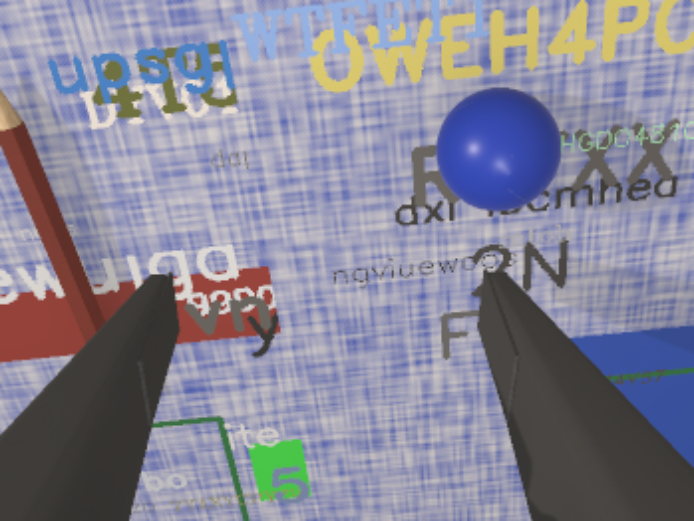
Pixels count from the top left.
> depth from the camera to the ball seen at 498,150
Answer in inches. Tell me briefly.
The ball seen at 498,150 sits about 7.2 inches away.
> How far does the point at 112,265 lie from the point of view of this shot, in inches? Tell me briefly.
About 9.2 inches.
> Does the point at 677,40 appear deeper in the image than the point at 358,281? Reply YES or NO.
NO.
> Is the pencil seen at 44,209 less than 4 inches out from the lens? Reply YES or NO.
NO.
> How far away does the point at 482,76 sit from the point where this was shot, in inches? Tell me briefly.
Close to 8.1 inches.
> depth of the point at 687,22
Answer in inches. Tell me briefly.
I'd say 7.9 inches.
